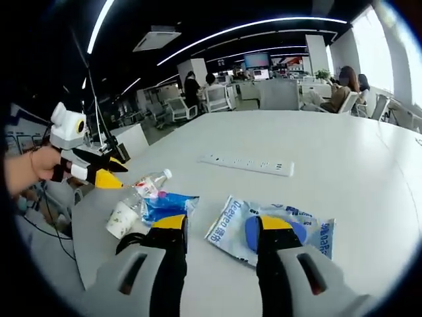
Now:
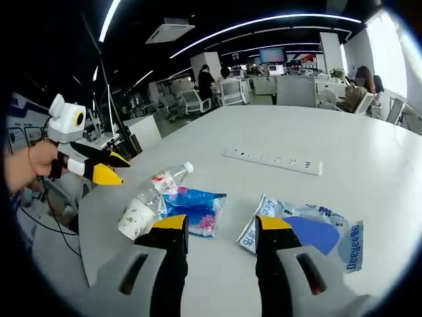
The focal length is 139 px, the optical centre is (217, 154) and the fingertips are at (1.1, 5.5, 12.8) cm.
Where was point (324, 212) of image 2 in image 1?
[291, 212]
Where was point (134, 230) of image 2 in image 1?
[120, 230]
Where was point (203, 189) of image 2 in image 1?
[180, 192]
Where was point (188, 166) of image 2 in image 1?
[167, 172]
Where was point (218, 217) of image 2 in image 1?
[191, 217]
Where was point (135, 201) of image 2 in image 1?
[120, 204]
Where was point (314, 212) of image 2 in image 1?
[281, 212]
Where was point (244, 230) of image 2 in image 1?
[211, 228]
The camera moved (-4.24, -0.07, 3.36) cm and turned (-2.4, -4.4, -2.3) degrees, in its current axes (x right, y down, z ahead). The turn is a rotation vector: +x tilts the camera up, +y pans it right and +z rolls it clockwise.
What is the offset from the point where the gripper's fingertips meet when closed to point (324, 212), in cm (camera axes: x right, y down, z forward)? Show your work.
Same point in image 1: (291, 212)
Lens distortion: too large to triangulate
Depth by eye ≈ 18.0 cm
Right of the camera ≈ 19.4 cm
Down from the camera ≈ 10.7 cm
From the fingertips = (right, down, depth) − fingertips = (19.4, 10.7, 18.0) − (1.1, 5.5, 12.8) = (18.3, 5.2, 5.2) cm
Is that point where the fingertips would close? no
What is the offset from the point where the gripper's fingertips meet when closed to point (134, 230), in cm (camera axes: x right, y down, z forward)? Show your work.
Same point in image 1: (120, 230)
Lens distortion: too large to triangulate
Depth by eye ≈ 21.2 cm
Right of the camera ≈ -16.9 cm
Down from the camera ≈ 15.5 cm
From the fingertips = (right, down, depth) − fingertips = (-16.9, 15.5, 21.2) − (1.1, 5.5, 12.8) = (-18.0, 10.0, 8.4) cm
Is that point where the fingertips would close? no
